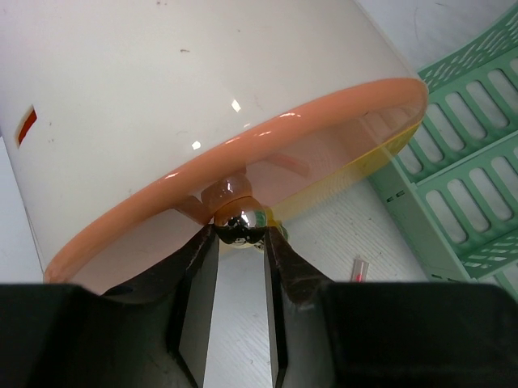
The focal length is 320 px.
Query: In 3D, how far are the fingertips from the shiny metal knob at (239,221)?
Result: approx. 5 mm
